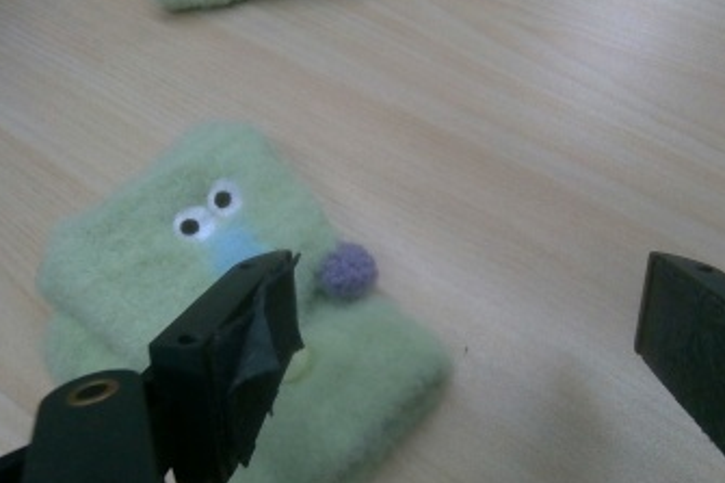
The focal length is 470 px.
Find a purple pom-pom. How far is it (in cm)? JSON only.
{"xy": [349, 269], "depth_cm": 12.5}
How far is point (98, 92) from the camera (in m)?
0.18
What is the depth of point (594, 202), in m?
0.15
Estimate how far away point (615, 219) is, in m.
0.14
